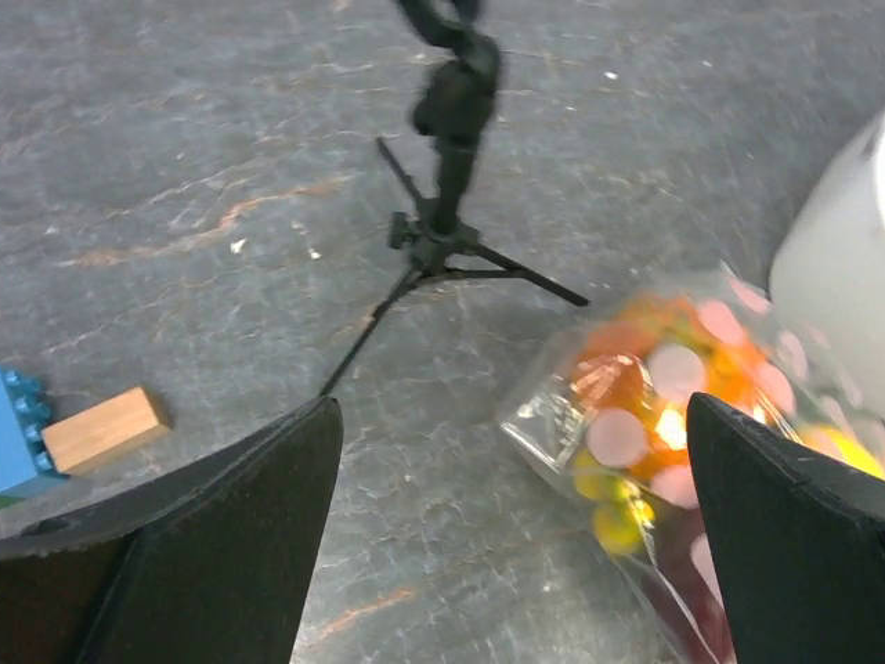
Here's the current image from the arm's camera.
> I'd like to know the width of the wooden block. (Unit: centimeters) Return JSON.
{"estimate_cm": 2.8}
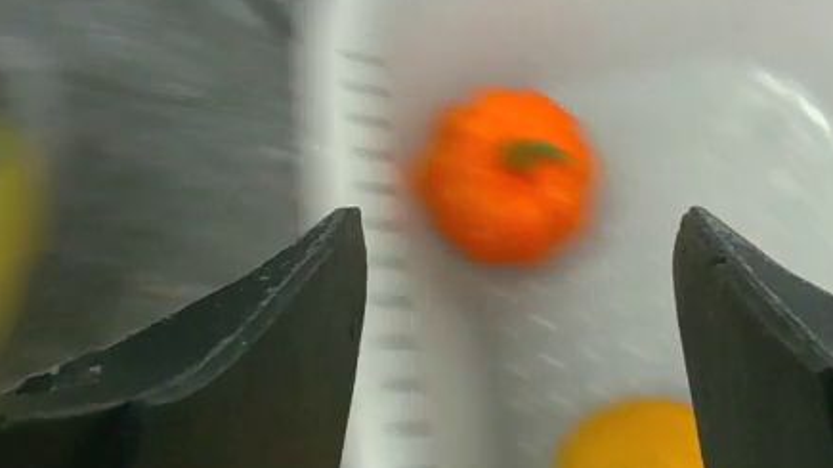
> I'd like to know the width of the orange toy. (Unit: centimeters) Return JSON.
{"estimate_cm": 8.0}
